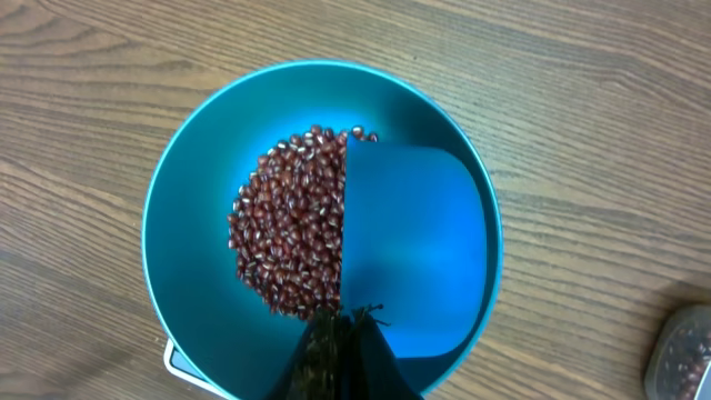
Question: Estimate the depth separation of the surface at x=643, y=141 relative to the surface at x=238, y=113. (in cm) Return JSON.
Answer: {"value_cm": 5.1}

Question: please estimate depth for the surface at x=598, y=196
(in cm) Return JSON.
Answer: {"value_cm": 25.0}

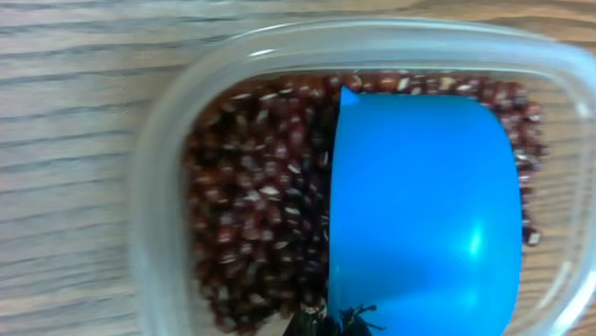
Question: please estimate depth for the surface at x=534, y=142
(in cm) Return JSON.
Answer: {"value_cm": 15.9}

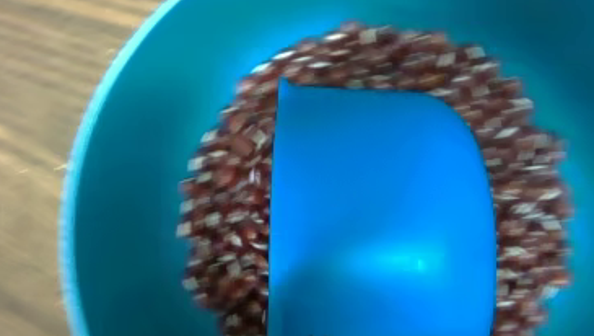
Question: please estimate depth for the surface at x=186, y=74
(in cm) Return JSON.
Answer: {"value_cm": 16.7}

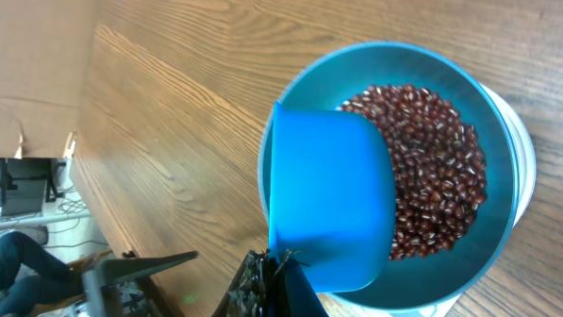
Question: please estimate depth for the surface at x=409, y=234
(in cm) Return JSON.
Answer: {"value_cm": 21.9}

